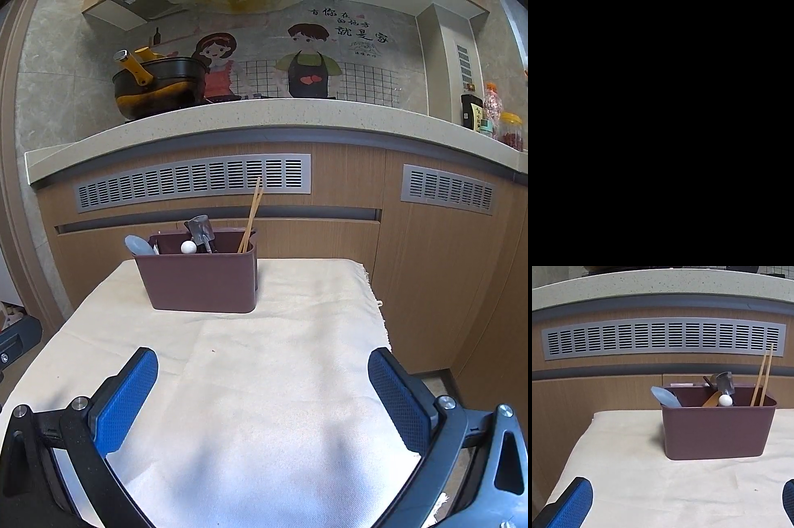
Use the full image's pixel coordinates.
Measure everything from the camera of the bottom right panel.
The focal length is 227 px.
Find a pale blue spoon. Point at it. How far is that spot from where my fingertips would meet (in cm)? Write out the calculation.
Where the fingertips would meet: pixel (686, 469), depth ≈ 13.1 cm
Pale blue spoon: pixel (664, 396), depth ≈ 33.1 cm
Ahead = object depth - fingertip depth = 33.1 - 13.1 = 20.0 cm
Right of the fingertips ≈ -3.2 cm
Down from the fingertips ≈ -5.6 cm
Distance = √(ahead² + right² + down²) = √(20.0² + (-3.2)² + (-5.6)²) = 21.0 cm
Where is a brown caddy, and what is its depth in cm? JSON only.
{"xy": [719, 429], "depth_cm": 35.0}
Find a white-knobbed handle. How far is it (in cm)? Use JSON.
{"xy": [726, 400], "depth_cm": 33.5}
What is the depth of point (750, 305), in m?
0.445
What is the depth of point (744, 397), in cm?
40.5
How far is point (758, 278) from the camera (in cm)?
39.4
